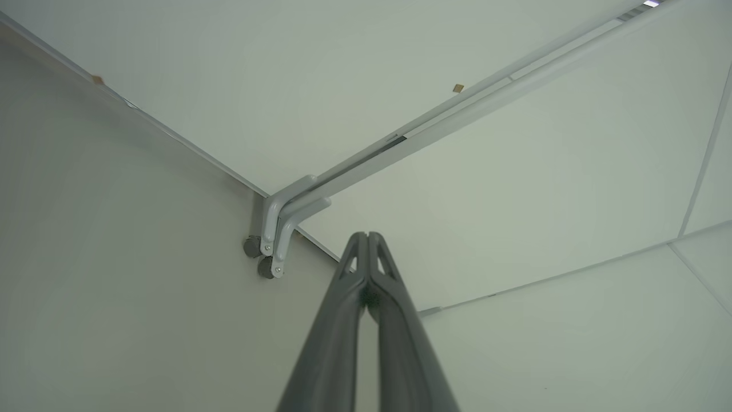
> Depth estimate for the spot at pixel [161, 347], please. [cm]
51
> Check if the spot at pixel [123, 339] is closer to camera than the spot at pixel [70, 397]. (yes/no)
no
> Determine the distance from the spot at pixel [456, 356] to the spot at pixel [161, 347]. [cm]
103
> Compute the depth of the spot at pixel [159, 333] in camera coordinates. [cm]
52
